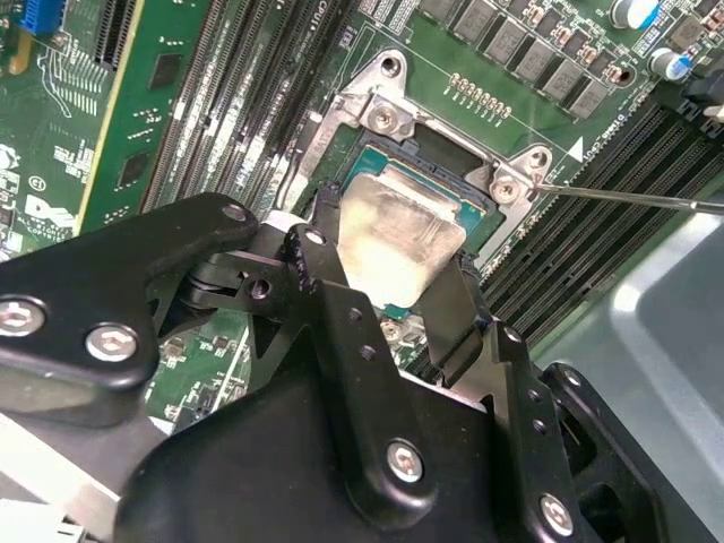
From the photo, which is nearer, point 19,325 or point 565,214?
point 19,325

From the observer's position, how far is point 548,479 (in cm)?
7.3

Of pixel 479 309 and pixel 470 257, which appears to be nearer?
pixel 479 309

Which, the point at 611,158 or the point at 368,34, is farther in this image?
the point at 611,158

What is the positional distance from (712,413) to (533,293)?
2.57 inches

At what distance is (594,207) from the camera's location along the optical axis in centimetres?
15.2

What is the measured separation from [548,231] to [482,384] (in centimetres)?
7.7

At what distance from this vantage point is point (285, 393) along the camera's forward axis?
0.233 ft

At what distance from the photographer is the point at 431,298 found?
15.2 cm

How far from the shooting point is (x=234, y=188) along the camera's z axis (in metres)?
0.15

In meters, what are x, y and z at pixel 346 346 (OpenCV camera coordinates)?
(-0.002, 0.013, 0.078)

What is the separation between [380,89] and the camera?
0.423 feet

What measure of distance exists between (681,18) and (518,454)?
0.414ft

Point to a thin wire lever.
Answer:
(634,200)

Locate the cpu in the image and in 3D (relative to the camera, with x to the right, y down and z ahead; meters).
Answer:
(396, 238), at (0.012, -0.010, 0.145)

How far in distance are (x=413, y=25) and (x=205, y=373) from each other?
0.525ft

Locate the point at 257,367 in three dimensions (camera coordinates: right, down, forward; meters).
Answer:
(-0.023, 0.022, 0.102)

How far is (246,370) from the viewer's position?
0.650 ft

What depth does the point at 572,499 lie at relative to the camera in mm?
72
